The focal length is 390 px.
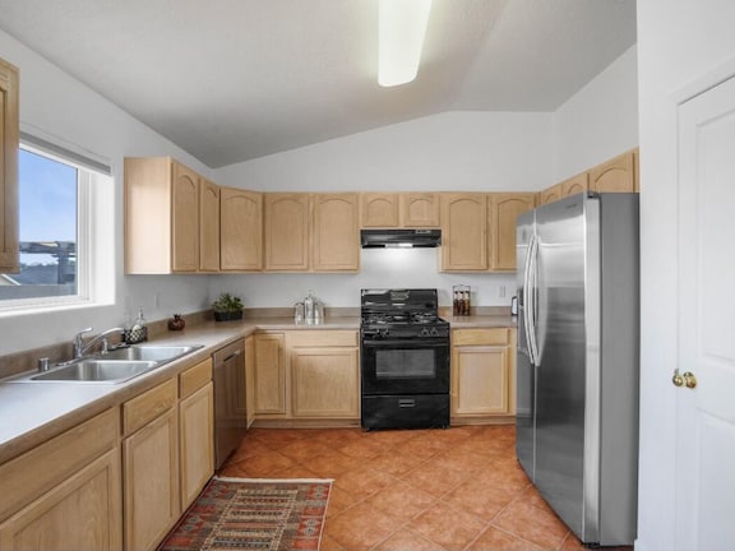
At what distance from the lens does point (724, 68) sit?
53.5 inches

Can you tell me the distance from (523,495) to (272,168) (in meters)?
3.42

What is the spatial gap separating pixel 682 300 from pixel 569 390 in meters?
0.68

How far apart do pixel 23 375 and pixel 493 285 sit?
358 cm

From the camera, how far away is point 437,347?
3.25 m

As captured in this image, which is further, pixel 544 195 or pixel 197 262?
pixel 544 195

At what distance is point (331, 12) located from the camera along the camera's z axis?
1.93m

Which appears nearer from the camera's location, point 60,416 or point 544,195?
point 60,416

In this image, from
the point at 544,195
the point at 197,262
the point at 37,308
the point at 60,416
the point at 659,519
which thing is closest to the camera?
the point at 60,416

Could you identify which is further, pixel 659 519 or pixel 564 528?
pixel 564 528

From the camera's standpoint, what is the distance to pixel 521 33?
8.32 ft

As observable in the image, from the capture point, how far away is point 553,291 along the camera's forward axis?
206 cm

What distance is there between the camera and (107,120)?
7.76ft

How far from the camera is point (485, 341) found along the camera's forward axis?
3.31 m

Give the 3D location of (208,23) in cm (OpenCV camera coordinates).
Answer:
(-75, -119, 182)

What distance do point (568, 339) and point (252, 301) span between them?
2.91 m

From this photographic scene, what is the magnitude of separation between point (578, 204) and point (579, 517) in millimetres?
1508

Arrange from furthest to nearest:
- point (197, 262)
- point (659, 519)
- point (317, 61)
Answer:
point (197, 262) → point (317, 61) → point (659, 519)

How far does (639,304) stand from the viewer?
1.83m

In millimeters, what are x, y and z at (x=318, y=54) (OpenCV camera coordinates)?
(-289, -1309, 2280)

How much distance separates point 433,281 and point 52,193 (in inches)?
119

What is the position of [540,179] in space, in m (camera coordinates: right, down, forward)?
(1.77, -0.99, 3.94)

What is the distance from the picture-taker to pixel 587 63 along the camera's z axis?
117 inches
